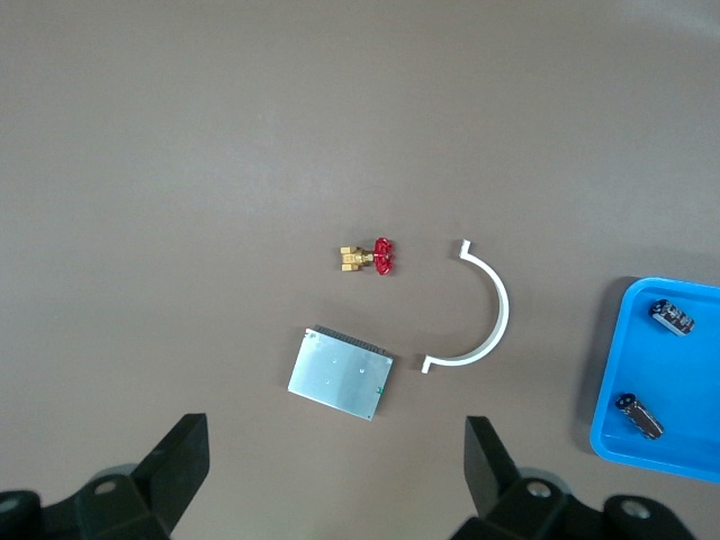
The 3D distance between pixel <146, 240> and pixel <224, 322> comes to 0.175 m.
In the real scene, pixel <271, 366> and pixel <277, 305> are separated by 0.095 m, point to point.
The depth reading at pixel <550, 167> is 0.600 m.
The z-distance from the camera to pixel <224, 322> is 0.671 m.
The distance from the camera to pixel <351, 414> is 0.665 m.
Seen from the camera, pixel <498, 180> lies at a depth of 0.609 m.
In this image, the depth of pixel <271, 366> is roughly 0.670 m.
